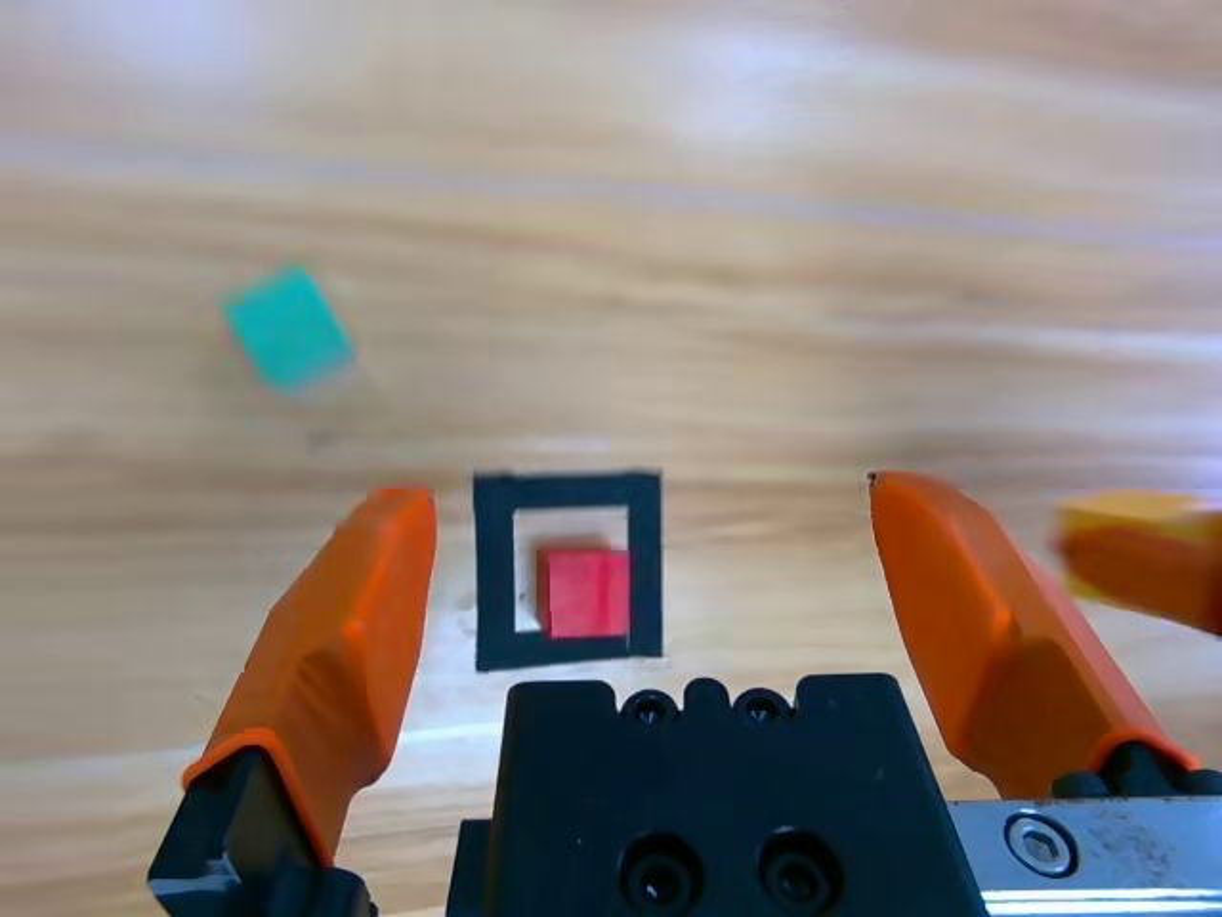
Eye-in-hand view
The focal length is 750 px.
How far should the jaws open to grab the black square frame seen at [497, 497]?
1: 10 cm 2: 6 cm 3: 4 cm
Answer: 1
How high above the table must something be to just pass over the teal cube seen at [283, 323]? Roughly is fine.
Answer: 4 cm
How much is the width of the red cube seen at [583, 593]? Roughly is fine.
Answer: 4 cm
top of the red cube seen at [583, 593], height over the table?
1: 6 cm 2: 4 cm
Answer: 2
